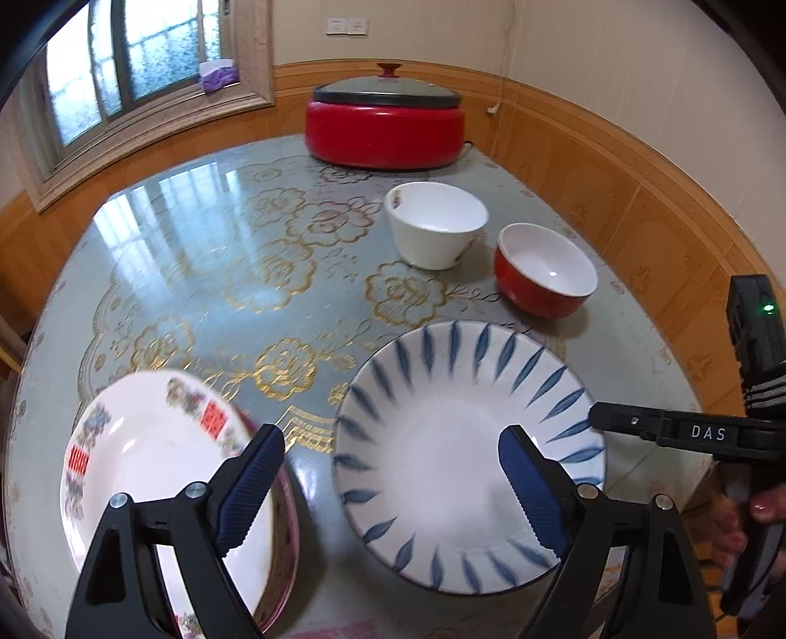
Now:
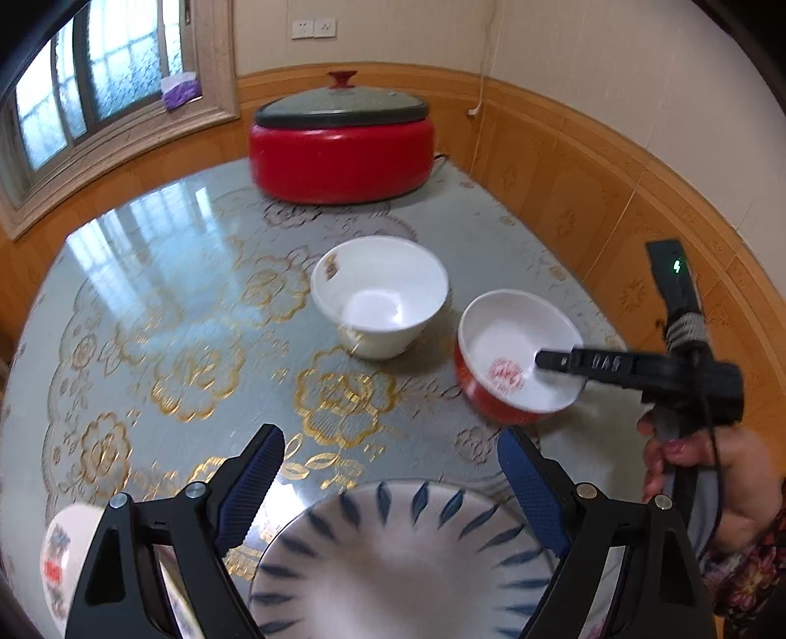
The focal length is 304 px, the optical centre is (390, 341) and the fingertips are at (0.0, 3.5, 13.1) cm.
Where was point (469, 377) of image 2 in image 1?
[512, 277]
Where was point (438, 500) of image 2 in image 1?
[497, 342]
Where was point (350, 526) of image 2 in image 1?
[425, 369]
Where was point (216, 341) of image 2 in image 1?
[288, 255]
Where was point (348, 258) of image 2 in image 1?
[409, 194]
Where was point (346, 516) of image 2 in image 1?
[423, 355]
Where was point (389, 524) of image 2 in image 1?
[455, 372]
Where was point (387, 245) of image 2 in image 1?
[441, 188]
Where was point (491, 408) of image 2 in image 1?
[529, 301]
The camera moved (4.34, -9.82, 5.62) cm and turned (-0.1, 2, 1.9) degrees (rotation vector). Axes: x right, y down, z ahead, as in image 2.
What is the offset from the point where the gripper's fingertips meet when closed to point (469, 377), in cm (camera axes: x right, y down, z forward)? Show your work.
Same point in image 1: (512, 277)
Lens distortion: too large to triangulate
Estimated depth ≈ 20.9 cm
Right of the camera ≈ 5.6 cm
Down from the camera ≈ 2.5 cm
Offset = (right, down, depth) - fingertips = (5.6, 2.5, 20.9) - (0.0, 3.5, 13.1) = (5.6, -1.0, 7.8) cm
Would closing now pinch that exact spot? no
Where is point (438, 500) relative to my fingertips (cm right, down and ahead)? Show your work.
Same point in image 1: (497, 342)
Lens distortion: too large to triangulate
Estimated depth ≈ 16.8 cm
Right of the camera ≈ 3.0 cm
Down from the camera ≈ 9.8 cm
Offset = (right, down, depth) - fingertips = (3.0, 9.8, 16.8) - (0.0, 3.5, 13.1) = (3.0, 6.3, 3.7) cm
Would closing now pinch that exact spot? no
